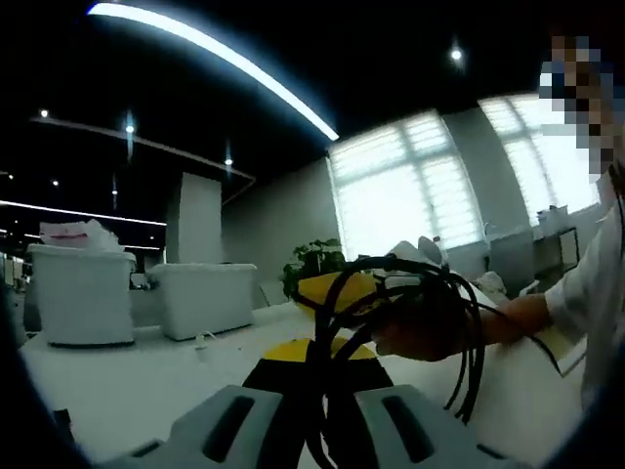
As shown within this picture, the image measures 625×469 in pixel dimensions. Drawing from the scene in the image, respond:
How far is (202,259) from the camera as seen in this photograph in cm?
259.6

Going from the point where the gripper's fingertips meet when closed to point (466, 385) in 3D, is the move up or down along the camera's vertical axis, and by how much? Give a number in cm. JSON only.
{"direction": "down", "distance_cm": 12.5}

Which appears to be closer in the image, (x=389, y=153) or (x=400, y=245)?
(x=400, y=245)

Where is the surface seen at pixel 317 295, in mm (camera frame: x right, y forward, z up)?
(-1, 127, -36)

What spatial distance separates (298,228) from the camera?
10.200 ft

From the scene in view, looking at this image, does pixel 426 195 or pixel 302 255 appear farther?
pixel 426 195

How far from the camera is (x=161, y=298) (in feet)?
1.614

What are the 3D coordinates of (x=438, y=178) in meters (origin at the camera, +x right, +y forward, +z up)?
(1.420, 2.077, 0.707)

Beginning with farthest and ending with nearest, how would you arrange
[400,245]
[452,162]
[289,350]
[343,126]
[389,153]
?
1. [343,126]
2. [389,153]
3. [452,162]
4. [400,245]
5. [289,350]

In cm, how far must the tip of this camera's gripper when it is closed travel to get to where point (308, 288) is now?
1.9

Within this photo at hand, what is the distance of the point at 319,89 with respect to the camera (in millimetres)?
2003

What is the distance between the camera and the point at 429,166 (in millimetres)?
2145

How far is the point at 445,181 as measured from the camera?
6.653 feet

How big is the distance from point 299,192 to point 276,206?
19.88 inches

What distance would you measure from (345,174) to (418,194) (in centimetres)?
106.7

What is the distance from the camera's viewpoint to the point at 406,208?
228.7 cm

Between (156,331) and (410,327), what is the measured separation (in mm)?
868

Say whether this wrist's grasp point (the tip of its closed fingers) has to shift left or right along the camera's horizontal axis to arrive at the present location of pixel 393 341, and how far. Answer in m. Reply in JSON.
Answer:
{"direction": "right", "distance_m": 0.071}

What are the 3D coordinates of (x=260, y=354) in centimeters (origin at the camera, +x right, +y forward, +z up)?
(-13.6, 40.7, -26.8)

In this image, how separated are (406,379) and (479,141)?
2750 millimetres

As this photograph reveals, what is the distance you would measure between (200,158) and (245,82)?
4.356ft

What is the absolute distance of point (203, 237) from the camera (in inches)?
105.75

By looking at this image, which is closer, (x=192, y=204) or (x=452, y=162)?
(x=452, y=162)

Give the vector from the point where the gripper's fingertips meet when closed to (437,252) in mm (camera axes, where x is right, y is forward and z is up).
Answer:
(147, 97, 33)

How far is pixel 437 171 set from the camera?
82.31 inches

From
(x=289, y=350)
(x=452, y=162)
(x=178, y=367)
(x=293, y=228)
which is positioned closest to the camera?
(x=289, y=350)

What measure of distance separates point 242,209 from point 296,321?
12.020ft
